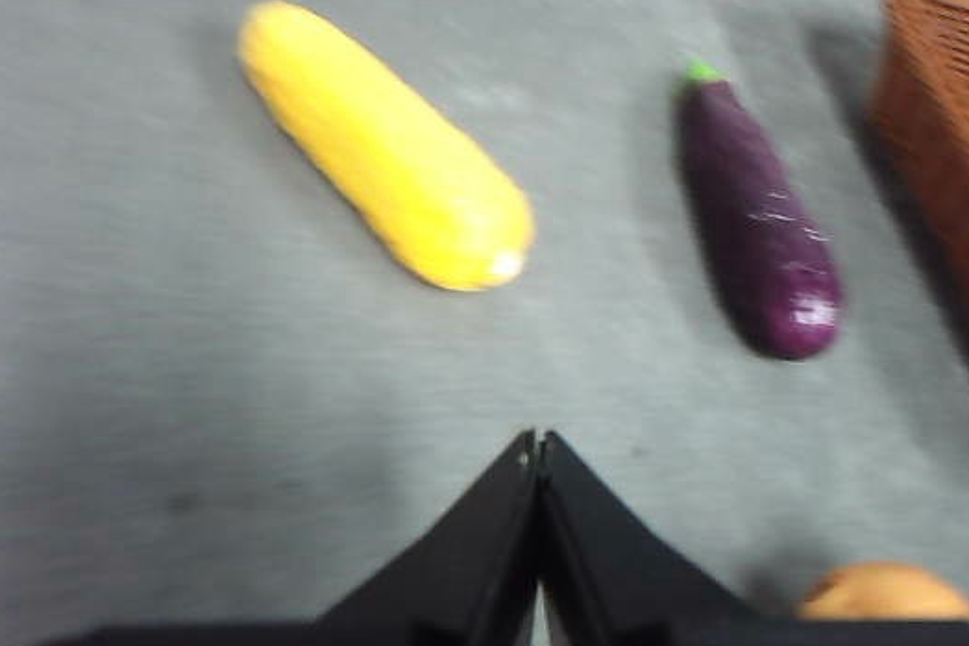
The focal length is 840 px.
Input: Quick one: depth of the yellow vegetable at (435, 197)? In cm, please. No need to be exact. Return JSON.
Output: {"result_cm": 28}
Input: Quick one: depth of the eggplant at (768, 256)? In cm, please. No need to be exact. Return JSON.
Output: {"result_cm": 33}
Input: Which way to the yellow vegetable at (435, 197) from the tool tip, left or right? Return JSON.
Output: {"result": "left"}
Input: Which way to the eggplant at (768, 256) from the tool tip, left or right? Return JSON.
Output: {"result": "right"}
